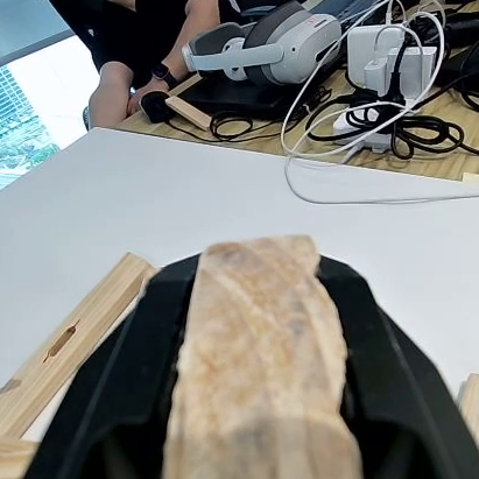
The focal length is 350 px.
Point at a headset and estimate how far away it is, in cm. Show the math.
Location: (277, 49)
Edge pixels: (210, 70), (341, 28)
Apparent span = √((341 − 210)² + (70 − 28)²) = 138 px
Real span ≈ 22.9 cm
Depth = focal length × real span / apparent span = 350 × 22.9 / 138 = 58.1 cm
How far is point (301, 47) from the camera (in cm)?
52.9
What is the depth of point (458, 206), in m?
0.317
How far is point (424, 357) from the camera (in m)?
0.064
